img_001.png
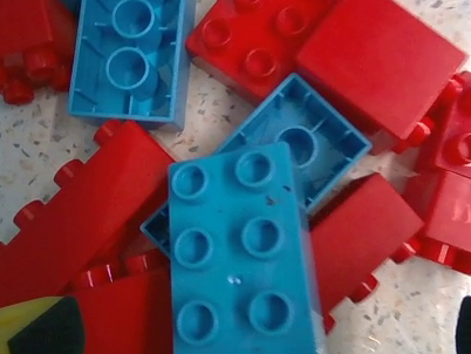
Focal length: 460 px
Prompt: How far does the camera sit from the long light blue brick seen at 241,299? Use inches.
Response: About 4.0 in

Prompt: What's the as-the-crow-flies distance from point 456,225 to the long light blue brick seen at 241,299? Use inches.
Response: About 2.4 in

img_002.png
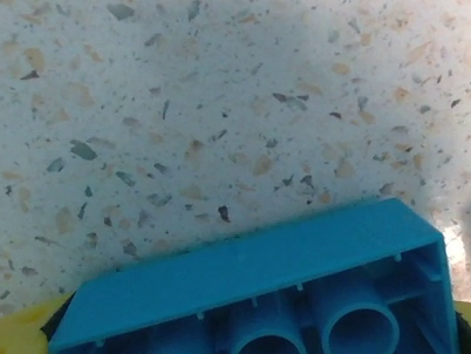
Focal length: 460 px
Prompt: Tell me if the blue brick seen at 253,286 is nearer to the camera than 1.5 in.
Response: Nope

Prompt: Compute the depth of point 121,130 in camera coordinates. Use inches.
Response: About 3.4 in

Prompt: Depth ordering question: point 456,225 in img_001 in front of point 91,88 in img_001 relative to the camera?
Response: Yep

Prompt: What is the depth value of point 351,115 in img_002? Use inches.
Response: About 3.4 in

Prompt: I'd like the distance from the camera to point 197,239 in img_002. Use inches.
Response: About 3.7 in

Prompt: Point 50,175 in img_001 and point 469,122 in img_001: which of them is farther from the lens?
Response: Point 50,175 in img_001

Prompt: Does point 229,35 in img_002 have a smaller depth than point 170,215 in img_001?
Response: Yep

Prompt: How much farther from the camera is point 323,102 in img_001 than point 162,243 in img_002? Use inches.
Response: 1.4 in

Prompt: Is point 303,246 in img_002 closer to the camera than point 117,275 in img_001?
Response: Yep

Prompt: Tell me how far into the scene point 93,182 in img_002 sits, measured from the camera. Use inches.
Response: About 3.5 in

